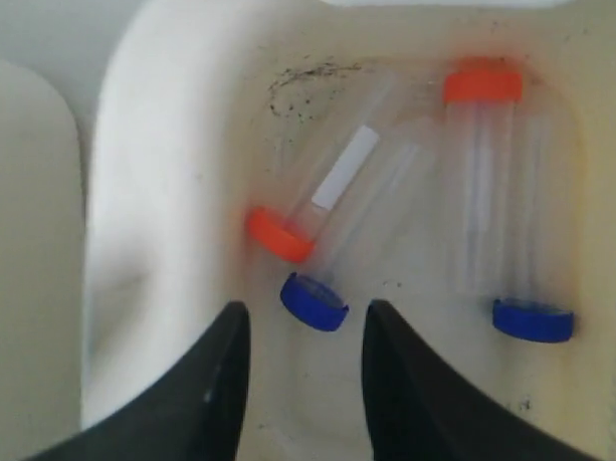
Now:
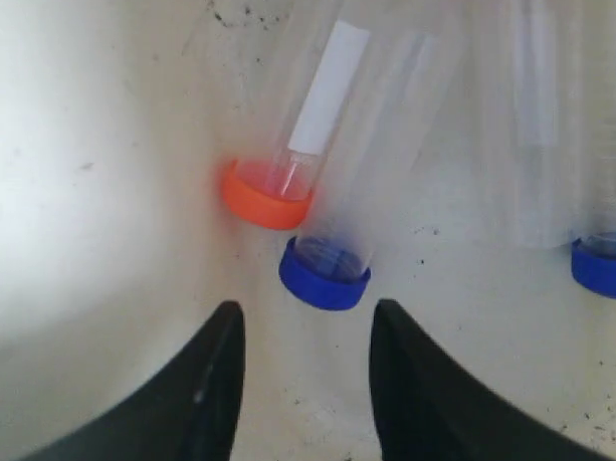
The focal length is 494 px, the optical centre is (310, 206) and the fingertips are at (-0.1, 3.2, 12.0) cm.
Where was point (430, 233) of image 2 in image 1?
[395, 285]
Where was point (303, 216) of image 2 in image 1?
[308, 254]
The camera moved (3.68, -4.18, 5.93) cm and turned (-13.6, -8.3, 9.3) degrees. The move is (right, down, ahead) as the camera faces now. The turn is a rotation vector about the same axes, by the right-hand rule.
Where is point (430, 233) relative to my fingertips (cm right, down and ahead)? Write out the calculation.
Match in image 1: (395, 285)
Lens distortion: small
With the camera's turn undone = (395, 285) rotated by (13.6, 8.3, -9.3) degrees = (473, 147)
Disparity in y = 147 - 233 = -86 px
Pixels from centre = 147 - 206 = -59 px
Depth = (focal length · move down - pixels from centre · move ahead) / disparity = (494 · (-4.18) - (-59) · 5.93) / (-86) = (-2064.92 - (-349.87)) / (-86) = -1715.05 / (-86) = 19.9 cm
Right of the camera = (x - centre x) · depth / focal length = (430 - 310) · 19.9 / 494 = 4.8 cm
Down from the camera = (y - centre y) · depth / focal length = (233 - 206) · 19.9 / 494 = 1.1 cm
From the fingertips = (right, down, depth) - fingertips = (4.8, 1.1, 19.9) - (-0.1, 3.2, 12.0) = (4.9, -2.1, 7.9) cm
Is that point where the fingertips would close? no
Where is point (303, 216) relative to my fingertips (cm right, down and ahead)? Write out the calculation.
Match in image 1: (308, 254)
Lens distortion: small
With the camera's turn undone = (308, 254) rotated by (13.6, 8.3, -9.3) degrees = (379, 130)
Disparity in y = 130 - 216 = -86 px
Pixels from centre = 130 - 206 = -76 px
Depth = (focal length · move down - pixels from centre · move ahead) / disparity = (494 · (-4.18) - (-76) · 5.93) / (-86) = (-2064.92 - (-450.68)) / (-86) = -1614.24 / (-86) = 18.8 cm
Right of the camera = (x - centre x) · depth / focal length = (303 - 310) · 18.8 / 494 = -0.3 cm
Down from the camera = (y - centre y) · depth / focal length = (216 - 206) · 18.8 / 494 = 0.4 cm
From the fingertips = (right, down, depth) - fingertips = (-0.3, 0.4, 18.8) - (-0.1, 3.2, 12.0) = (-0.2, -2.8, 6.8) cm
Is that point where the fingertips would close? no
